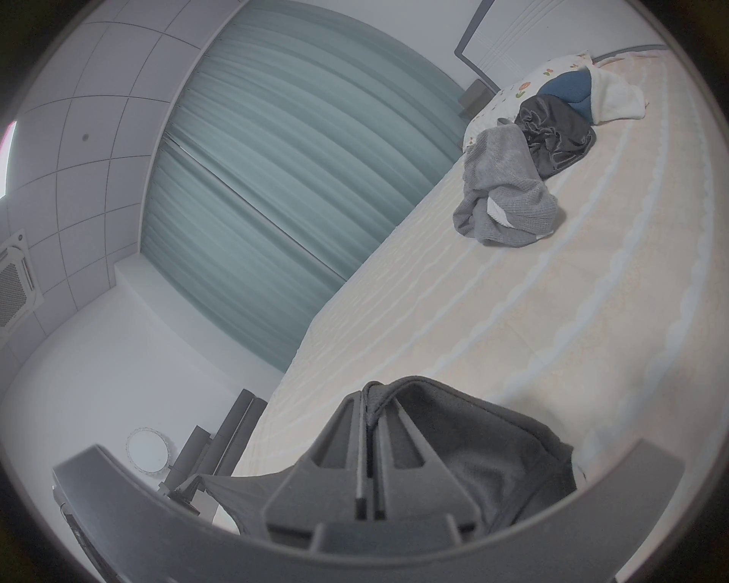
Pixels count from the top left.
For this image, determine the depth of the surface at (323, 286). Roughly is fine. Say it as you would aloud. One hundred sixty-one centimetres
Which is closest to the camera between the surface at (238, 387) and the surface at (235, 420)? The surface at (235, 420)
When you look at this picture and think about how far things are from the camera, which would you say is nearer, the surface at (242, 244) or the surface at (411, 265)? The surface at (411, 265)
